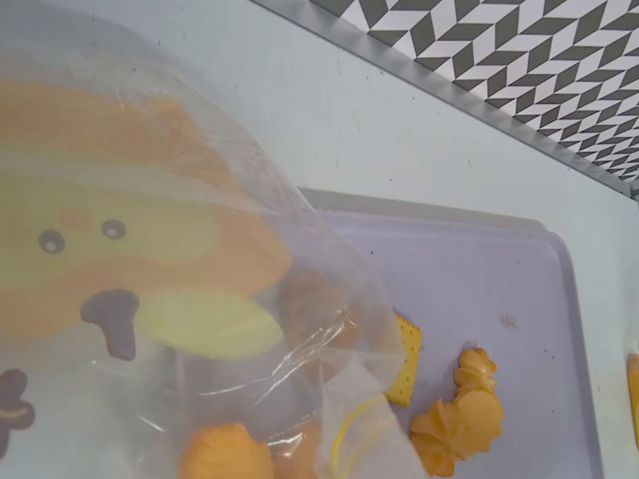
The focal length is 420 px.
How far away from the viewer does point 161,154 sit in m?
0.20

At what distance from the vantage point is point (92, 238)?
0.17m

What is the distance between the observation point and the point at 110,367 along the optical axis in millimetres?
165

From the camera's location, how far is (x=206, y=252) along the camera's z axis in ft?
0.63

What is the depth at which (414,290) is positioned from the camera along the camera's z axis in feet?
0.97

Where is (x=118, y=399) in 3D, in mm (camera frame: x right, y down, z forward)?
(-79, 59, 165)

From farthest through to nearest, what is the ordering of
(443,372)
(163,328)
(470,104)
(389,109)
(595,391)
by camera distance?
(595,391) → (470,104) → (389,109) → (443,372) → (163,328)

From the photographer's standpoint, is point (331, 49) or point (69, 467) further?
point (331, 49)

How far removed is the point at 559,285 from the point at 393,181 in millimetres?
244

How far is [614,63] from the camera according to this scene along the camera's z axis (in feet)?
1.26

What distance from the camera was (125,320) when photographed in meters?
0.17

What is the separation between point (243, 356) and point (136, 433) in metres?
0.05

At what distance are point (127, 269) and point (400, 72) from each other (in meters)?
0.26

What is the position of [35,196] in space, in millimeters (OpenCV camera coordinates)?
(-103, -14, 161)

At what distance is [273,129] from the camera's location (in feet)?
0.83

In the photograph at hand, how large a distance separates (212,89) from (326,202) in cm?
8.6

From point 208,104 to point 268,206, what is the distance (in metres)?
0.06

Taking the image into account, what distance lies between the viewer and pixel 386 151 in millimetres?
313

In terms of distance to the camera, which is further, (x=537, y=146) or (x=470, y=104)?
(x=537, y=146)

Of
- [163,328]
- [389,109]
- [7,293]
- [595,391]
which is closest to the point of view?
[7,293]

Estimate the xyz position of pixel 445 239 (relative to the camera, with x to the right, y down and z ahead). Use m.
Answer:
(0.100, 0.002, 0.332)

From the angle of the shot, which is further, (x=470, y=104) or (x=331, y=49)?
(x=470, y=104)

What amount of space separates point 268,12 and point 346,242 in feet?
0.46
